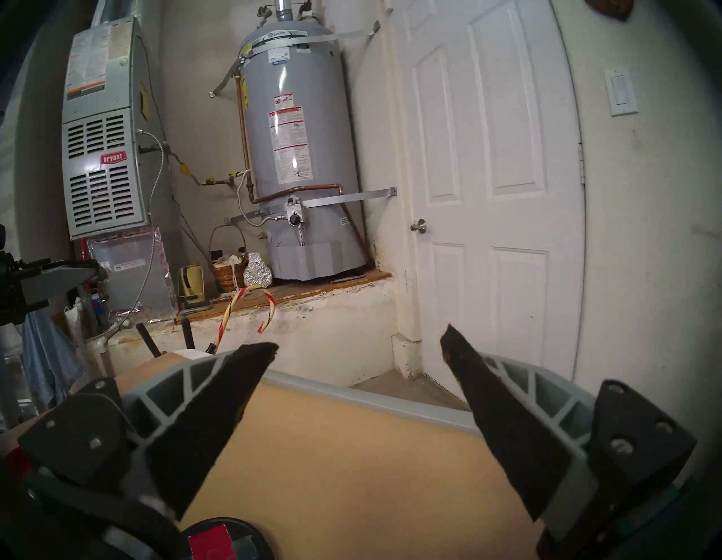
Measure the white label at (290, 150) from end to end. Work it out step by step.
Real size ≈ 38.6 cm
Edges: (284, 108), (295, 181)
Size in the image = √((295 - 284)² + (181 - 108)²) = 74 px
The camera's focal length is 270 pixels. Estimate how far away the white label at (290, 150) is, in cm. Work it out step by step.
Depth = focal length · real size / size in the image = 270 · 38.6 / 74 = 140.8 cm
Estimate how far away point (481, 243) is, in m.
1.006
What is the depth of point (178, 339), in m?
1.097
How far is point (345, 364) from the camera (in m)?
1.516
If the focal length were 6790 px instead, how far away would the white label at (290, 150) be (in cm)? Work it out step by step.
Depth = focal length · real size / size in the image = 6790 · 38.6 / 74 = 3541.8 cm
